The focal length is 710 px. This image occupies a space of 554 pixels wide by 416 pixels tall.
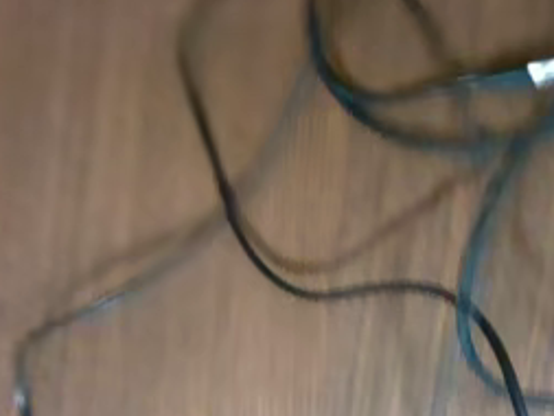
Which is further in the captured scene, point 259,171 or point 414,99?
point 259,171

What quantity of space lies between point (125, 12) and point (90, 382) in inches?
6.67

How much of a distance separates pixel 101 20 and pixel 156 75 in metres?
0.040

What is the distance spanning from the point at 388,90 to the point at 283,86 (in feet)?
0.152

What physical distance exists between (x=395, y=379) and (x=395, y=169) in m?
0.083

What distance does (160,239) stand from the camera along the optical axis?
329mm

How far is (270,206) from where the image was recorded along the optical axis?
0.302 m

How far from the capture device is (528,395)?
24.8 cm

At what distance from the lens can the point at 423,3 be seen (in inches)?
10.65

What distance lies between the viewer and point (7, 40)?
14.71 inches

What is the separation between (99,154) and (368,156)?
0.132 m

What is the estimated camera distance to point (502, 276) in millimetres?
254

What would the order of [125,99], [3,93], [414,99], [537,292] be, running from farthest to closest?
[3,93] > [125,99] > [414,99] > [537,292]

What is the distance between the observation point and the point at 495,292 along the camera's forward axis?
0.255 m

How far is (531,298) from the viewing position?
24.9cm

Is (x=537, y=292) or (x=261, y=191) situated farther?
(x=261, y=191)

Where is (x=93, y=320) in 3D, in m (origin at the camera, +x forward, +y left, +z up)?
(0.347, 0.082, -0.052)

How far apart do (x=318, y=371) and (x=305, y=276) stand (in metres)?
0.039

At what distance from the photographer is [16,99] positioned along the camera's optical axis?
371mm

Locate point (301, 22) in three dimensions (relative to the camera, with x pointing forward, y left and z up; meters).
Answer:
(0.297, -0.011, 0.076)

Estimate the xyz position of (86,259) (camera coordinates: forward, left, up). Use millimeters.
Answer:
(349, 85, -24)

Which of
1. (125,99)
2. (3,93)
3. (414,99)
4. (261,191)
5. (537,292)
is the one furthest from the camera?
(3,93)

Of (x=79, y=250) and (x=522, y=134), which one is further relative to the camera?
(x=79, y=250)
